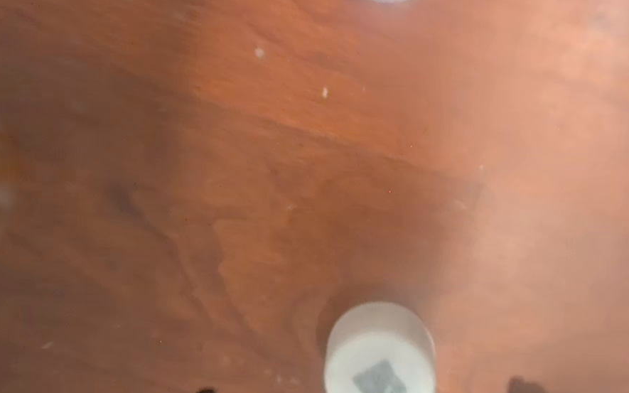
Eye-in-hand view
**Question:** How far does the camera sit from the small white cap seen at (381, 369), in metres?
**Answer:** That's 0.130 metres.

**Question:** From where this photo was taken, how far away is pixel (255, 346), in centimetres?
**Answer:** Approximately 15.0 centimetres.

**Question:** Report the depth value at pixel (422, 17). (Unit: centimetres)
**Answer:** Roughly 11.0 centimetres from the viewpoint.

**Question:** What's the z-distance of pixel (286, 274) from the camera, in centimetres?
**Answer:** 14.0 centimetres or so.

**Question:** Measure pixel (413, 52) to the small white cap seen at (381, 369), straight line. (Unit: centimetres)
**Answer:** About 7.7 centimetres apart.

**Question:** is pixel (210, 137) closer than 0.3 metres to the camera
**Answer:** yes

